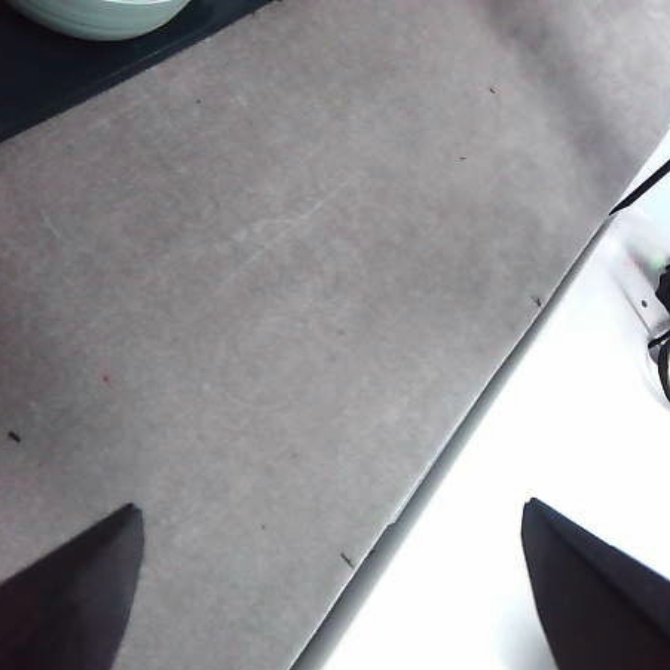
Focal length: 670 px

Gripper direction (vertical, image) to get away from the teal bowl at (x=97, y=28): down.
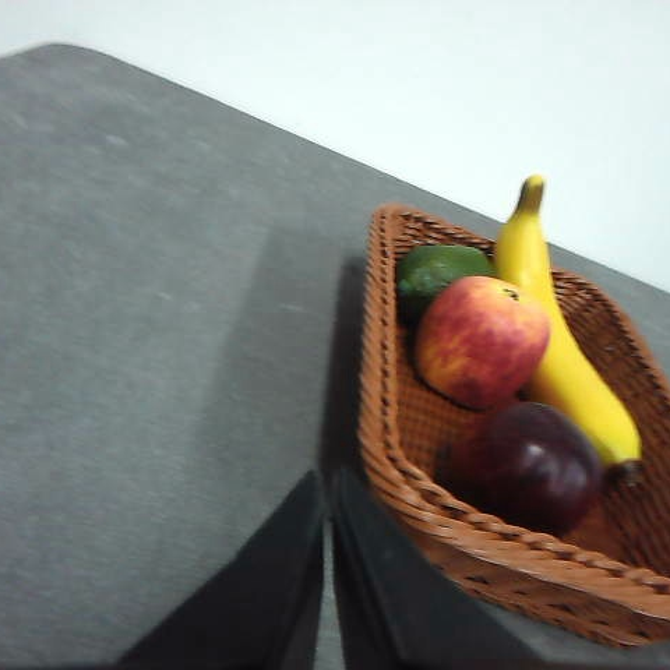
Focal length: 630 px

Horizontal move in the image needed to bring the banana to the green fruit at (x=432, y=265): left.
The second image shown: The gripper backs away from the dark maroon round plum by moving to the left.
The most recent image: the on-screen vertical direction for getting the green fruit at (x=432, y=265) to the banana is down
